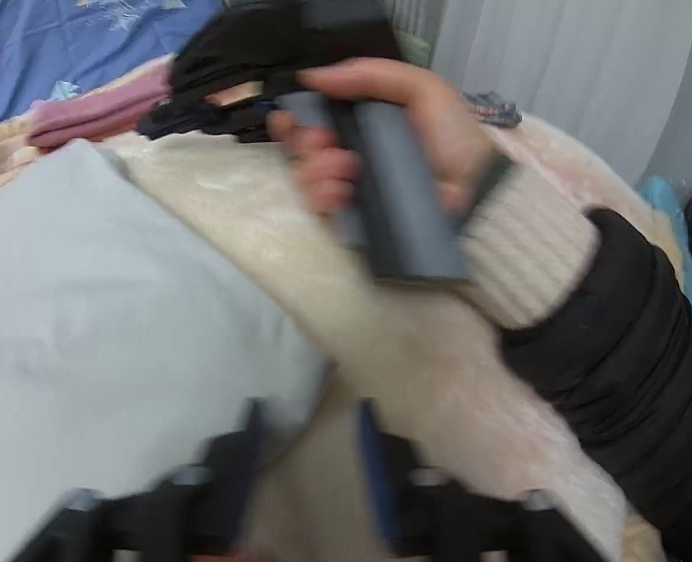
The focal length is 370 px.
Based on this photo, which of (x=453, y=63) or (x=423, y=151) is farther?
(x=453, y=63)

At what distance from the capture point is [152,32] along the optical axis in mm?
753

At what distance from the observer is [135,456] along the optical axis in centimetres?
9.7

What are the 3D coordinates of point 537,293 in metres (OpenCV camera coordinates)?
(0.079, 0.003, 0.136)

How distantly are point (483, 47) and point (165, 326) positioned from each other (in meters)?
1.084

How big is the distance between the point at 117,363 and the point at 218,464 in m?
0.072

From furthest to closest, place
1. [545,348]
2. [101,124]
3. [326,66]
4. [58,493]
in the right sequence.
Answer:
[101,124] → [326,66] → [545,348] → [58,493]

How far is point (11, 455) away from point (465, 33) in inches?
46.69

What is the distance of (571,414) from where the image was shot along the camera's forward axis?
13.6 cm

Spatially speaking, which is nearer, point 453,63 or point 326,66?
point 326,66

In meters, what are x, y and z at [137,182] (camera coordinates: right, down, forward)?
(-0.136, -0.069, 0.209)

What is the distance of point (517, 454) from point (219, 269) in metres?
0.155

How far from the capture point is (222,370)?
0.123m

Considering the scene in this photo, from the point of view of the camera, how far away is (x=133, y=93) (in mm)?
308

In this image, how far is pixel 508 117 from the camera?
37.8cm

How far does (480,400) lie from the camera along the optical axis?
0.145 meters

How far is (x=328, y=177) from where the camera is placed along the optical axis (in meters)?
0.167

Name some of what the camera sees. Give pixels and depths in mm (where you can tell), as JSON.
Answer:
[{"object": "pale blue-grey garment", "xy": [28, 317], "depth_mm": 126}, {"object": "blue tree-print sheet", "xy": [10, 49]}, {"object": "cream blanket", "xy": [248, 204], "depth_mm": 205}]
